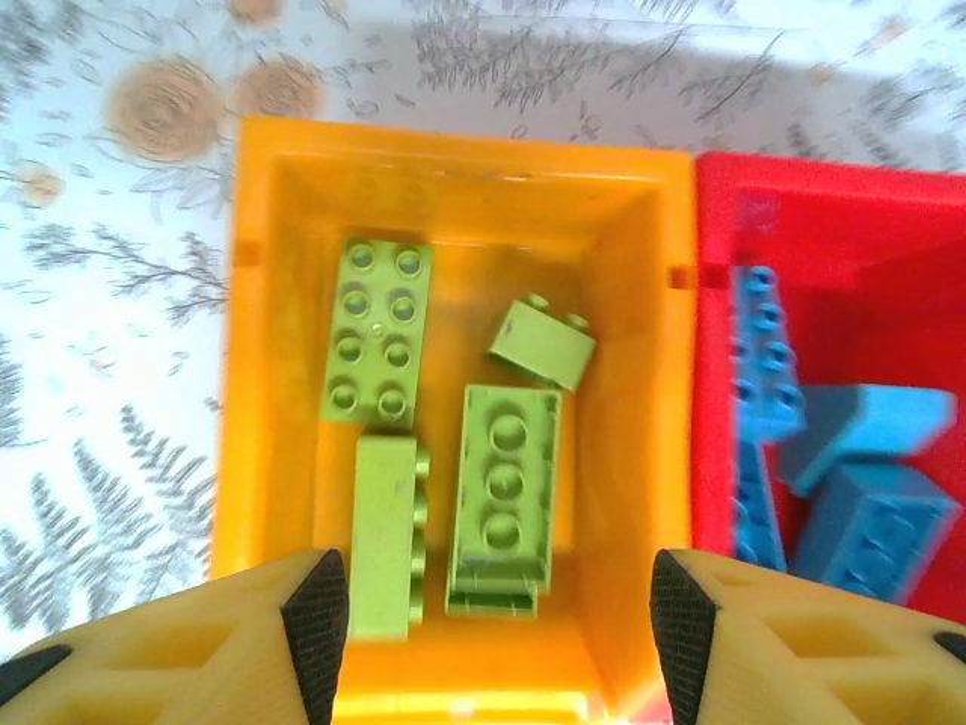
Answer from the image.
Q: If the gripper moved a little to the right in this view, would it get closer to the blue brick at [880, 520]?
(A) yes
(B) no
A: A
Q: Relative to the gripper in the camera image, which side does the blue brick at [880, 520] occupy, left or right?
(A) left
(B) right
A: B
